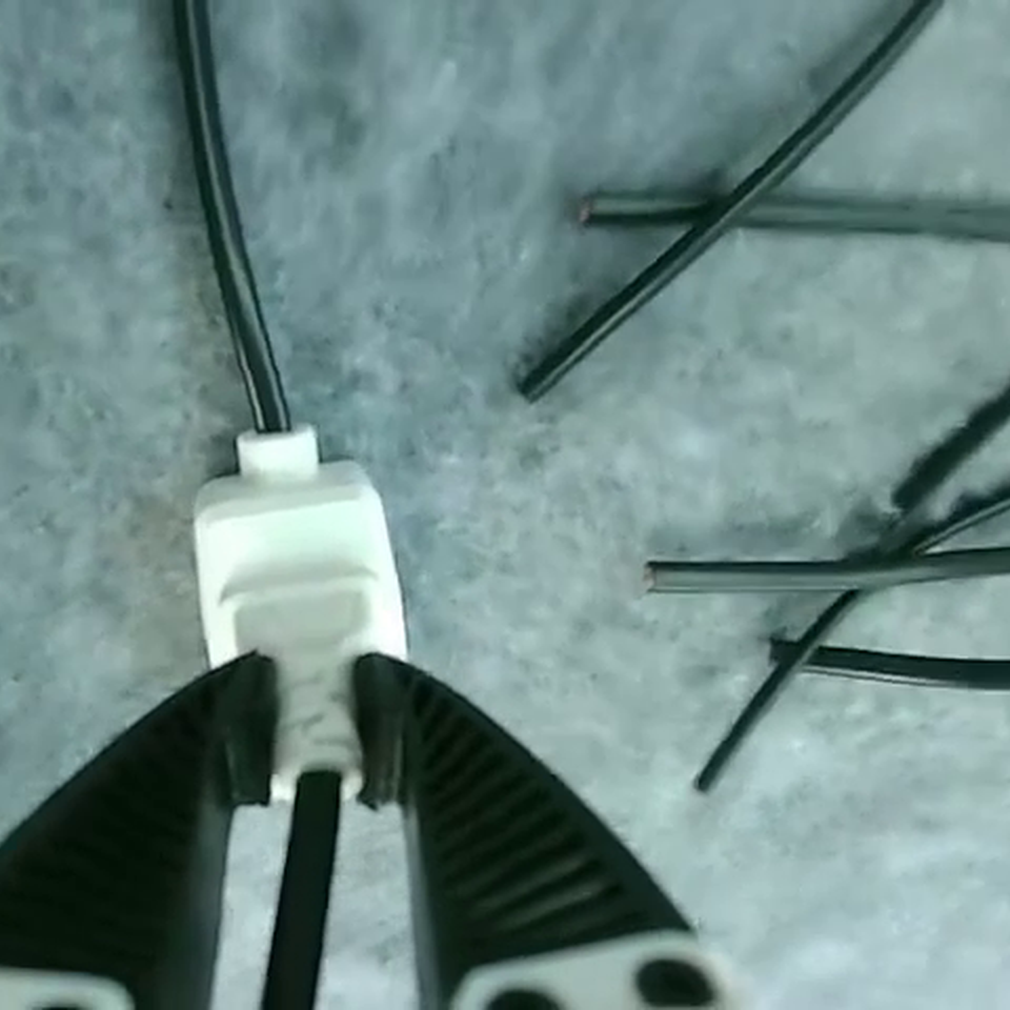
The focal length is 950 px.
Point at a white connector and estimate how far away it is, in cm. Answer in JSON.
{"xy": [299, 579], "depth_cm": 11.4}
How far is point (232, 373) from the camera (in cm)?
11.7
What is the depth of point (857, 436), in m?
0.122
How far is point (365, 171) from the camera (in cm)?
10.7
